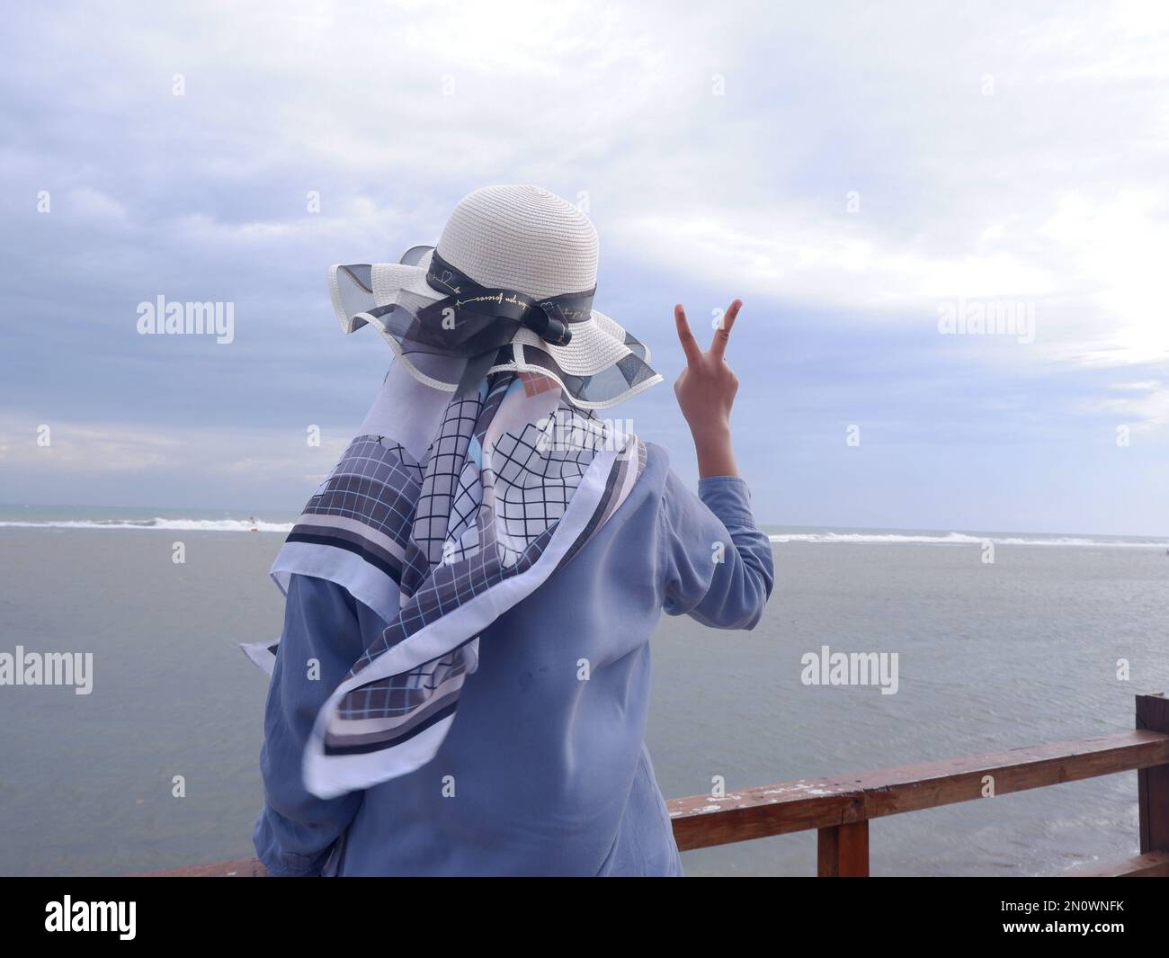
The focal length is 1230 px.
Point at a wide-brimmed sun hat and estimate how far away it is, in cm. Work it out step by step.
Position in the image: (502, 299)
Endpoints: (331, 267), (649, 351)
Apparent span = sqrt((649 - 331)^2 + (351 - 267)^2) = 329 px
Real span ≈ 38.4 cm
Depth = focal length * real span / apparent span = 1230 * 38.4 / 329 = 143.6 cm
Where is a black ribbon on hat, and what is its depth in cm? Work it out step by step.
Position in the image: (478, 317)
Endpoints: (369, 312), (585, 319)
Apparent span = sqrt((585 - 369)^2 + (319 - 312)^2) = 216 px
Real span ≈ 25.0 cm
Depth = focal length * real span / apparent span = 1230 * 25.0 / 216 = 142.4 cm
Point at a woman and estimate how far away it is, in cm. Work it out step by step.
Position in the image: (495, 575)
Endpoints: (435, 874), (571, 205)
Apparent span = sqrt((571 - 435)^2 + (874 - 205)^2) = 683 px
Real span ≈ 75.6 cm
Depth = focal length * real span / apparent span = 1230 * 75.6 / 683 = 136.1 cm
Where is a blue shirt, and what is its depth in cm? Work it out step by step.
Position in the image: (522, 707)
Endpoints: (270, 872), (768, 541)
Apparent span = sqrt((768 - 270)^2 + (872 - 541)^2) = 598 px
Real span ≈ 65.7 cm
Depth = focal length * real span / apparent span = 1230 * 65.7 / 598 = 135.1 cm
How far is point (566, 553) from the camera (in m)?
1.313
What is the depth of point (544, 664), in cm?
132.2
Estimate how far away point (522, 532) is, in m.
1.350
